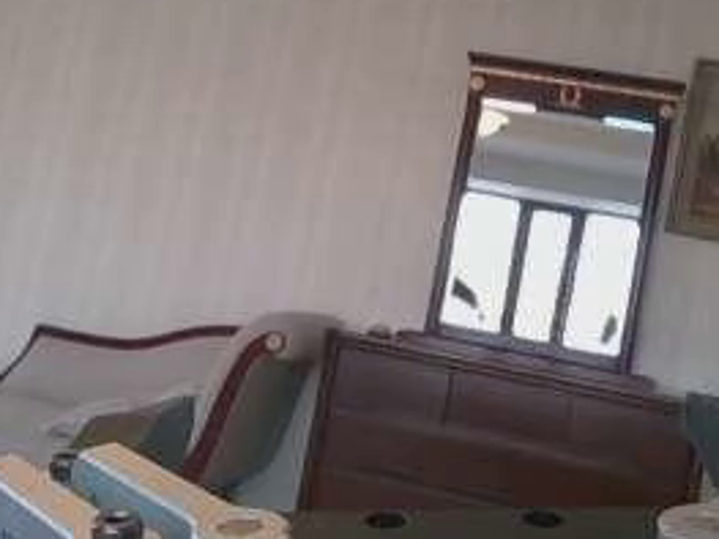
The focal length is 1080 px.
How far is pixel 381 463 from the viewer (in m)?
3.28

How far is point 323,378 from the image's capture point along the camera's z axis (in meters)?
3.33

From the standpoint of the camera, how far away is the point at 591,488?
3141mm

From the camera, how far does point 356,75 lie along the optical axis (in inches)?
150.82

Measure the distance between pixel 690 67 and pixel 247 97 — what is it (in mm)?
1568

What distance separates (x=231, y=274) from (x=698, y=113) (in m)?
1.72

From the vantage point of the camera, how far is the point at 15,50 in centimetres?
409.7

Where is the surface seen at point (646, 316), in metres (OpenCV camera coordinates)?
(0.958, 0.149, 3.599)

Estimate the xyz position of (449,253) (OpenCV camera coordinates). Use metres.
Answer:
(0.310, -0.063, 3.687)

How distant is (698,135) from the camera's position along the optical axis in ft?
11.74

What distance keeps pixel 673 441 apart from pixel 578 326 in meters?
0.64

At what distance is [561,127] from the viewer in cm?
364.4

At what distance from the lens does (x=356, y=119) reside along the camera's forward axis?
382.4 cm

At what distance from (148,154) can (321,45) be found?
0.75 meters

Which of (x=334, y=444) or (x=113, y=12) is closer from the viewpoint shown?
(x=334, y=444)

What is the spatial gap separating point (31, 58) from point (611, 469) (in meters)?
2.58

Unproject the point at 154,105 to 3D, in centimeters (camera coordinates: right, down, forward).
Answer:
(-75.8, -61.4, 397.7)

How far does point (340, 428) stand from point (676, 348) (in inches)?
45.45

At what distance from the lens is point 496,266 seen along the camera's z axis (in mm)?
3681
